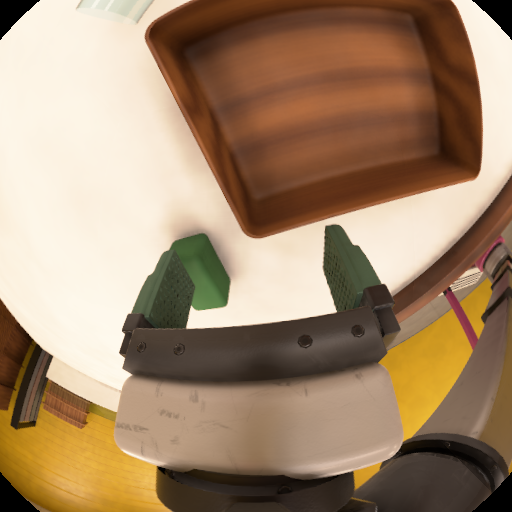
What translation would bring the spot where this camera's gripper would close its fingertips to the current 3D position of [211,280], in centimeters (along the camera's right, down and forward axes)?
(-3.6, 1.9, 3.9)

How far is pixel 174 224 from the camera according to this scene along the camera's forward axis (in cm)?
17.7

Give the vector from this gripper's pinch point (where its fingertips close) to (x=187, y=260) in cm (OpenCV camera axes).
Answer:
(-5.2, 0.1, 2.3)

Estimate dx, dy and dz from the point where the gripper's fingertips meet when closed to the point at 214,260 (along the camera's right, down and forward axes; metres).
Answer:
(-0.036, 0.002, 0.053)

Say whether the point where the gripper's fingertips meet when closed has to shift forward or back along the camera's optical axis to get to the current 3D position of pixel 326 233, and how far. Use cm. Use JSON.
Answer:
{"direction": "back", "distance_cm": 1.8}

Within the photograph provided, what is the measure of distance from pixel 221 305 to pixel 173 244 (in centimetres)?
7.4

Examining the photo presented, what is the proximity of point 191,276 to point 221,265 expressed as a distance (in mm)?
41

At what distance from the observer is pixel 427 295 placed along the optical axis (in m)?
0.205

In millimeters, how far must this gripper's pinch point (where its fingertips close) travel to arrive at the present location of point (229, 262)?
80

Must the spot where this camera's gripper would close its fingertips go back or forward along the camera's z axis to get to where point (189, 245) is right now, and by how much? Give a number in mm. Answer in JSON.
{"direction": "forward", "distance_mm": 36}

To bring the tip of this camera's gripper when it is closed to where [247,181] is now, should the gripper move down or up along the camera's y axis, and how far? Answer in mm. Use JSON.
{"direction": "up", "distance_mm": 59}

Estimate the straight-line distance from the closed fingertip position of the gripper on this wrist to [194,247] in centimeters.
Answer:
5.8

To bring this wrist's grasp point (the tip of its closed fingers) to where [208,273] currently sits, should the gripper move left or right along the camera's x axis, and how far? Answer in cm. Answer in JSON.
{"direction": "left", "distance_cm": 3.8}

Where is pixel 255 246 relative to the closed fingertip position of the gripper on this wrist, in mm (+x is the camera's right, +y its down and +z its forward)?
(2, -11, 62)

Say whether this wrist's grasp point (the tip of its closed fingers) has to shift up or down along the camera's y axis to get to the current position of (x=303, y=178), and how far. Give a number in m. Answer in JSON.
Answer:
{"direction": "up", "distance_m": 0.062}

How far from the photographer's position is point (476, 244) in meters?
0.149

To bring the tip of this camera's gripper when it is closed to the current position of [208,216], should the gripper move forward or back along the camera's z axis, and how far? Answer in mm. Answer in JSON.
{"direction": "forward", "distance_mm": 41}

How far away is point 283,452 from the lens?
0.033 meters

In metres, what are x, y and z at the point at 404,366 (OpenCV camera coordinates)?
(2.733, 2.033, 2.610)

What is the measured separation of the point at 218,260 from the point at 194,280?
0.117 ft
